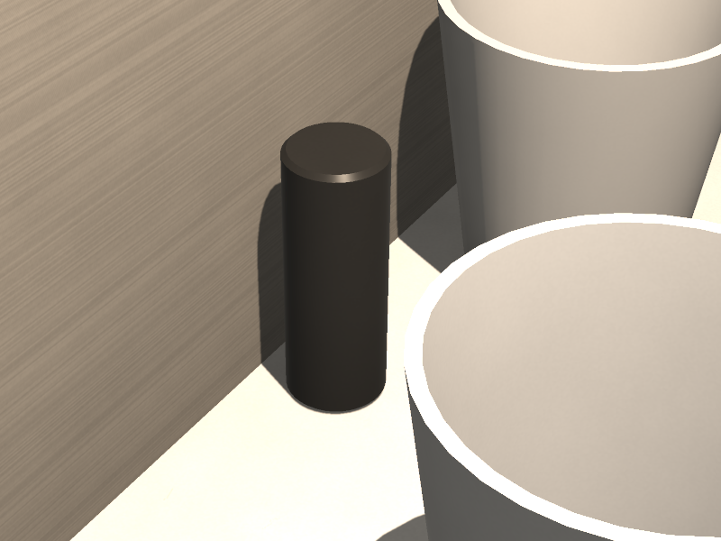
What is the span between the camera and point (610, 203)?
0.376 metres

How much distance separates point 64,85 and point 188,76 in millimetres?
40

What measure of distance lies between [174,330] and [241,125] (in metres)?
0.050

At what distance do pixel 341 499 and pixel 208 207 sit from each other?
0.244 feet

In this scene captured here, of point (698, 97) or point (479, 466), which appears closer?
point (479, 466)

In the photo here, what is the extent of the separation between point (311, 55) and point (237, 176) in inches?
1.41

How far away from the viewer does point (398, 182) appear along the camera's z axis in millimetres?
436

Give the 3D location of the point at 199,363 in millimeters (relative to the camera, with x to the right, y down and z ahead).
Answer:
(-39, 22, 374)

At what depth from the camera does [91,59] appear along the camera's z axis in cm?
30.0

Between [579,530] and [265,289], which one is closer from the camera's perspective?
[579,530]

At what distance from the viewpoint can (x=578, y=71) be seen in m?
0.350

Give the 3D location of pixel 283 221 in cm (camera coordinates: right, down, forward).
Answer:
(-1.8, -1.1, 36.1)

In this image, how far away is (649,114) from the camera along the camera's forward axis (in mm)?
358

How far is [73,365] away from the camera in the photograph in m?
0.328

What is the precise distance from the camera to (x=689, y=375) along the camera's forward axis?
0.974ft

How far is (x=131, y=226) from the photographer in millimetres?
330

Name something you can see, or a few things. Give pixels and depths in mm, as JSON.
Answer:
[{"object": "cylinder", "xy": [335, 263], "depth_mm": 357}]

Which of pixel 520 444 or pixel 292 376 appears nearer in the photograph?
pixel 520 444
